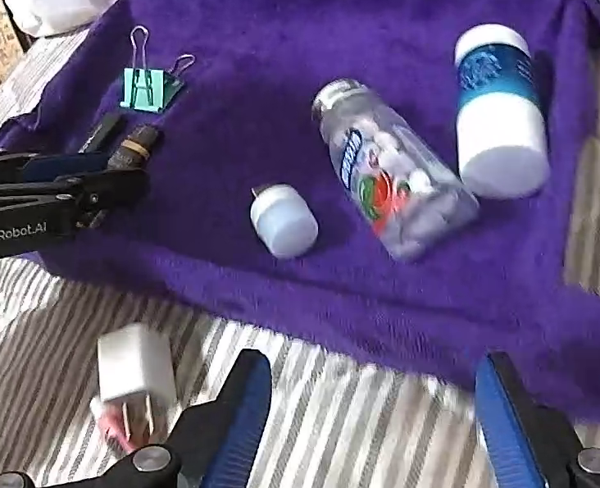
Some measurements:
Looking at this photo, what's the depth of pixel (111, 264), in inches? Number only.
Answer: 8.5
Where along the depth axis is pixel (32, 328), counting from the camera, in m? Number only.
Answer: 0.256
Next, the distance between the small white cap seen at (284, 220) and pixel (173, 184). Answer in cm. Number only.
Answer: 9.0
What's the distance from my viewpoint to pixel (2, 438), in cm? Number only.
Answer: 22.5
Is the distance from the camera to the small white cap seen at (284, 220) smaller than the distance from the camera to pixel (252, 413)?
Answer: No
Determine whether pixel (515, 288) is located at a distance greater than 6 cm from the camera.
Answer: Yes
